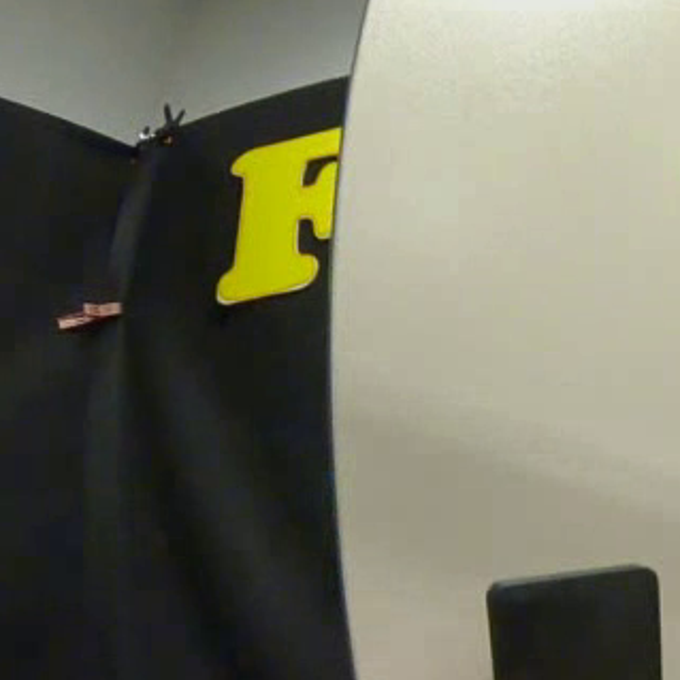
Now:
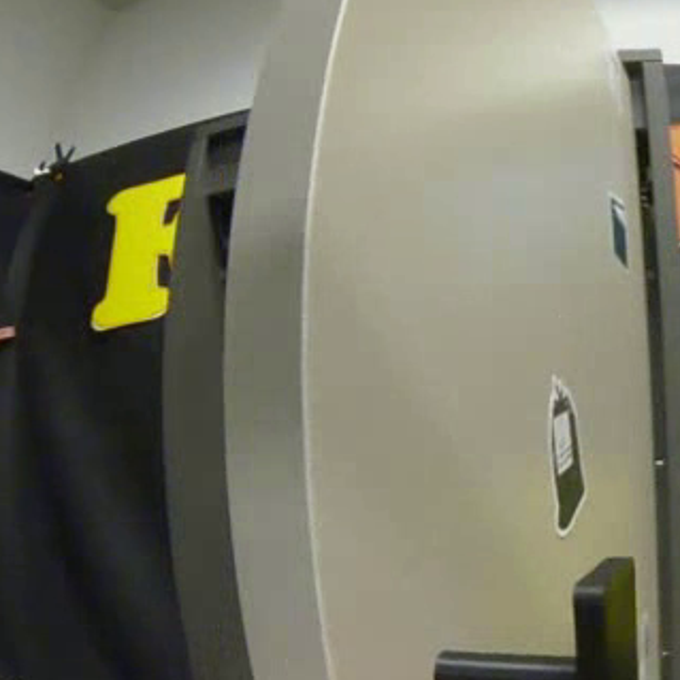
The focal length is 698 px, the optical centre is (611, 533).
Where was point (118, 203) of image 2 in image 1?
[245, 165]
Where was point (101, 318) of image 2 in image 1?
[227, 291]
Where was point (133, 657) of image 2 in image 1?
[265, 678]
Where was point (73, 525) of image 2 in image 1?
[196, 528]
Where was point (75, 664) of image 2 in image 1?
out of view
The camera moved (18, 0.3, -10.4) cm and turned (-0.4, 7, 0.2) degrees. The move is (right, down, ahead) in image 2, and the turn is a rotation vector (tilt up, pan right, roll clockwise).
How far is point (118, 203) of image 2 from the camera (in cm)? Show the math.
Same point in image 1: (245, 165)
Lens distortion: too large to triangulate
Depth ≈ 78.9 cm
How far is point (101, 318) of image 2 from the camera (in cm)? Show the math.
Same point in image 1: (227, 291)
Lens distortion: too large to triangulate
Depth ≈ 81.6 cm
